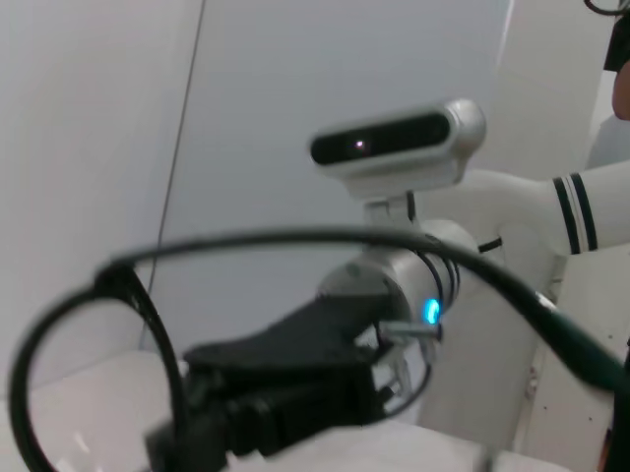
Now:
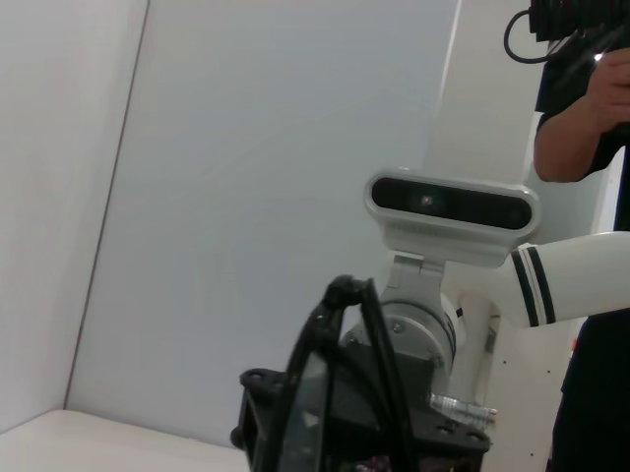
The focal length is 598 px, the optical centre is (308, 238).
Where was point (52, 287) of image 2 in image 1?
[126, 235]
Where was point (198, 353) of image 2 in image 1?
[260, 301]
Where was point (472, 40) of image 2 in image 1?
out of view
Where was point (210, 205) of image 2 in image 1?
[271, 159]
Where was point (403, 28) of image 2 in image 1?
out of view
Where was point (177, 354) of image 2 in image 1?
[240, 301]
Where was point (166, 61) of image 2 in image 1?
[230, 18]
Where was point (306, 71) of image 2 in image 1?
[366, 24]
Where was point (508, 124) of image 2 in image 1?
[576, 81]
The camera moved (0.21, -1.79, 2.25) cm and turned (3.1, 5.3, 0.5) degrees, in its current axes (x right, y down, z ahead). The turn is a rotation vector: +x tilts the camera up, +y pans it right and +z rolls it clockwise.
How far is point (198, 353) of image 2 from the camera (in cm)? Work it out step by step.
Match in image 1: (260, 301)
Lens distortion: small
Corrected for the turn = (260, 301) rotated by (-3.1, -5.3, -0.5) degrees = (204, 336)
Parallax in y = 336 - 353 = -17 px
Pixels from centre = 336 - 238 = 98 px
Depth = (focal length · move down - pixels from centre · move ahead) / parallax = (598 · (-1.79) - 98 · 2.25) / (-17) = (-1070.42 - 220.5) / (-17) = -1290.92 / (-17) = 75.9 cm
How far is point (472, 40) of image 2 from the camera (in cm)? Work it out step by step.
Match in image 1: out of view, so can't triangulate
Depth ≈ 186.7 cm
